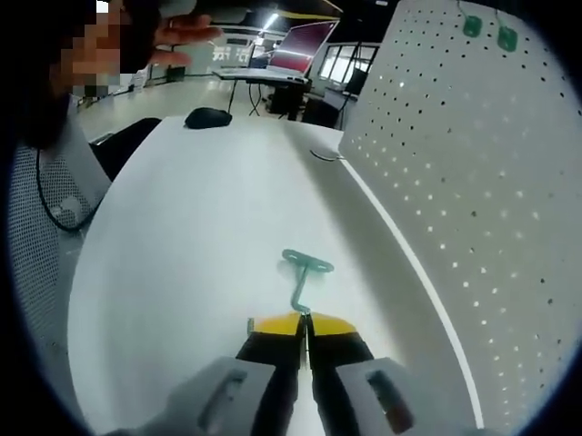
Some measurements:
[INFO] white table pixel: (x=182, y=236)
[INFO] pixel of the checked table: not in view
[INFO] the hook at (x=304, y=275) or the spot at (x=374, y=238) nearer camera: the hook at (x=304, y=275)
[INFO] black computer mouse position in the image: (x=208, y=117)
